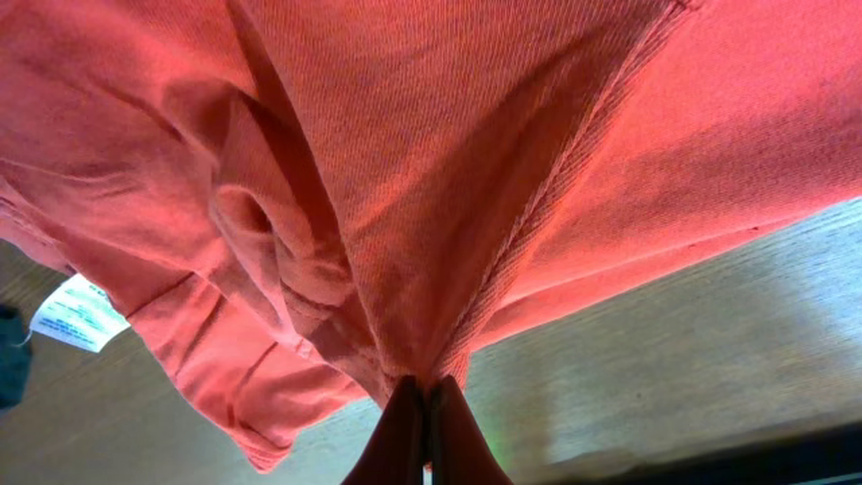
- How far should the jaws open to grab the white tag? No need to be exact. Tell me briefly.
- For the white tag, the width is 3 cm.
